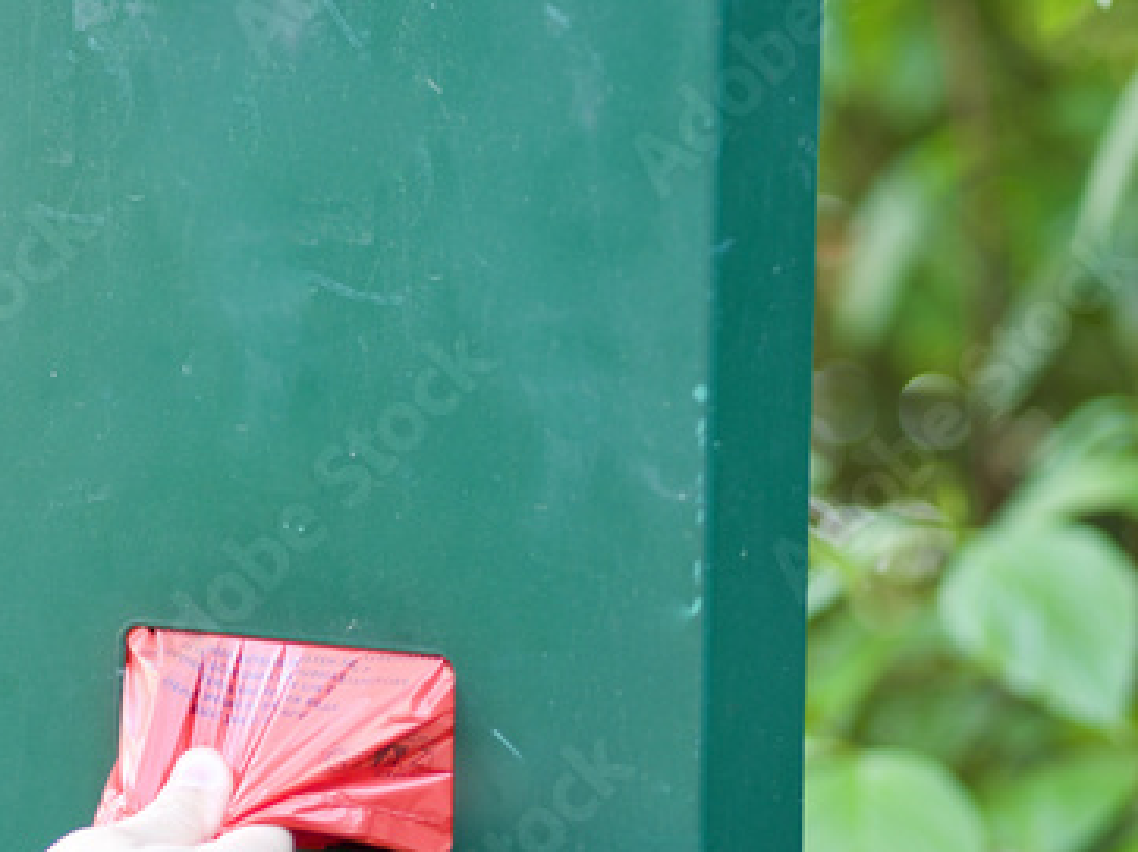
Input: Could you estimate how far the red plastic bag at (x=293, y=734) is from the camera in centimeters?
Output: 89.2 cm
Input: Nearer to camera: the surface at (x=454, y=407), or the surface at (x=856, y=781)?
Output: the surface at (x=454, y=407)
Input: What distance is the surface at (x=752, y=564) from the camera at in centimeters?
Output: 88.8 cm
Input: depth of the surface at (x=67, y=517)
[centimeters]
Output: 96.1 cm
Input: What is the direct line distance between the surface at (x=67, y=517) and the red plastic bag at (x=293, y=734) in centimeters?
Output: 13.0 cm
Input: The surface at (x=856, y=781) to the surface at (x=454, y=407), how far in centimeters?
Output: 37.9 cm
